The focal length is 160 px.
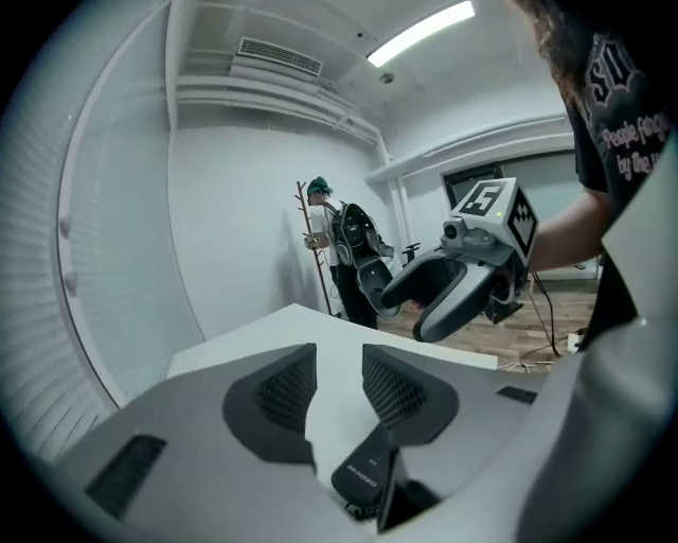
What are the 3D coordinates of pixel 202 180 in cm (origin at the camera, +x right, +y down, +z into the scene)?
(-141.6, -90.5, 120.8)

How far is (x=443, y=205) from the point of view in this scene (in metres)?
2.290

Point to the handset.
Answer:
[366,477]

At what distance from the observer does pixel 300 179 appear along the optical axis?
191.8 cm

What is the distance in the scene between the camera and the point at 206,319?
1.234 metres

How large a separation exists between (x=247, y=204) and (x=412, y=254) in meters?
2.334

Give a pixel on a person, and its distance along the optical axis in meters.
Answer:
[323,212], 1.195 meters

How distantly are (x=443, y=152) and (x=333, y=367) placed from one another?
2934mm

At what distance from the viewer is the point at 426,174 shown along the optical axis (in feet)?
7.706

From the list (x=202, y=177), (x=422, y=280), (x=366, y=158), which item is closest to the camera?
(x=422, y=280)

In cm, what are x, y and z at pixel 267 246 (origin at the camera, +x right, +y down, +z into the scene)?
(-81.0, -24.6, 166.6)

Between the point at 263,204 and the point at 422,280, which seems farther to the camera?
the point at 263,204

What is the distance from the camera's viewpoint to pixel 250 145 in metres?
1.494

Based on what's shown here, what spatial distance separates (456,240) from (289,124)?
2764 millimetres

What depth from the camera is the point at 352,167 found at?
98.70 inches

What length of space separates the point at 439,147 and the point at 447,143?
0.458ft

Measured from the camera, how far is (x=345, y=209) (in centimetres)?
108.5

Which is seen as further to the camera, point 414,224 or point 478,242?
point 414,224

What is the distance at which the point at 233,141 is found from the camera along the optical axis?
1.362 meters
